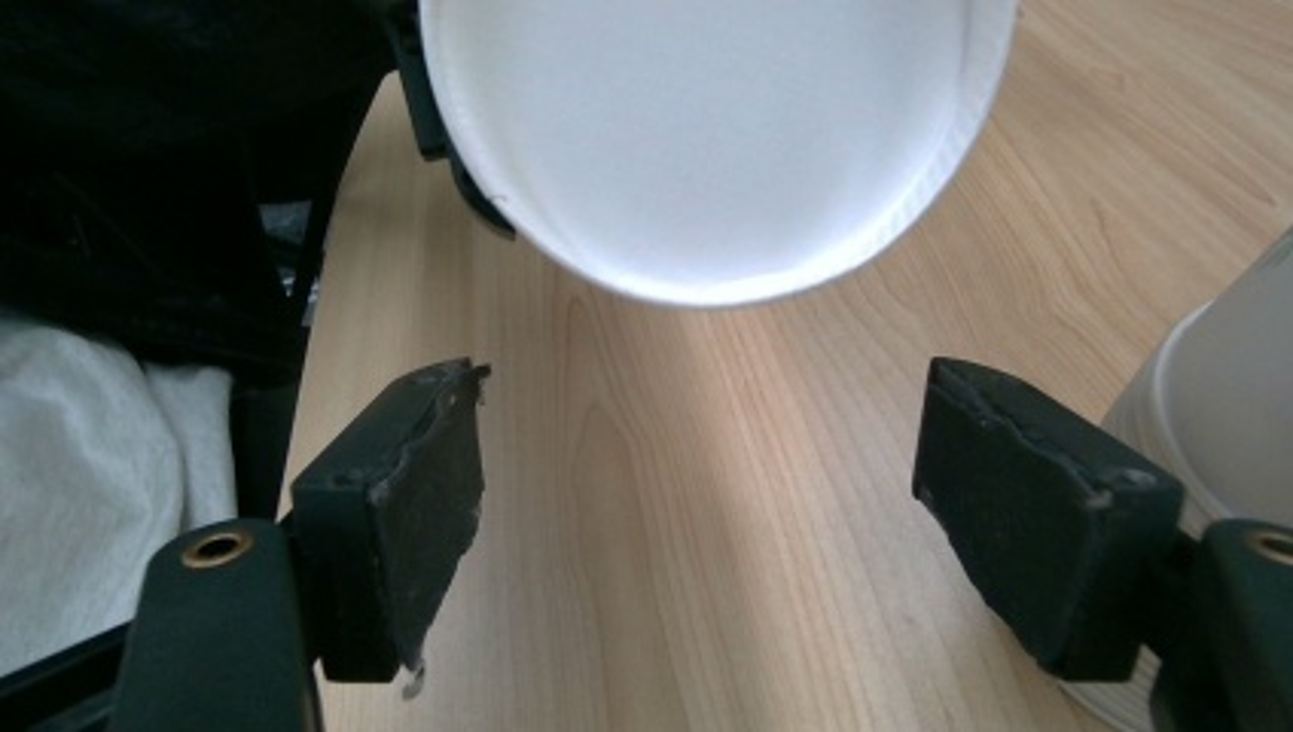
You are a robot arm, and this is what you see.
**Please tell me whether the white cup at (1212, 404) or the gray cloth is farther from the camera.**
the gray cloth

